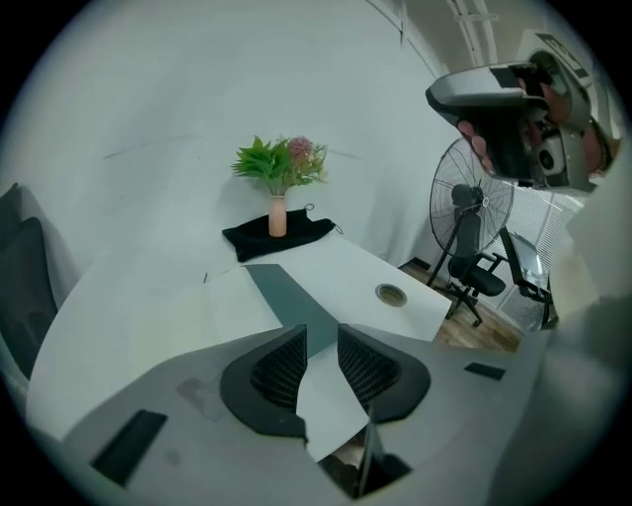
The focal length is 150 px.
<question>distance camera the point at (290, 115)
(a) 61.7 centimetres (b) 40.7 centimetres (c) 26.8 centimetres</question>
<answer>(b) 40.7 centimetres</answer>
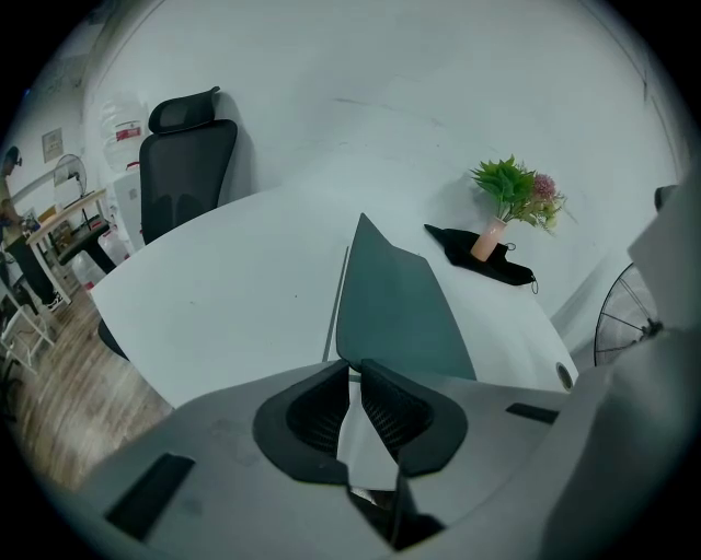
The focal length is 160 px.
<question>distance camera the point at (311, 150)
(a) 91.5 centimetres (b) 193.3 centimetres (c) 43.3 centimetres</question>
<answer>(c) 43.3 centimetres</answer>
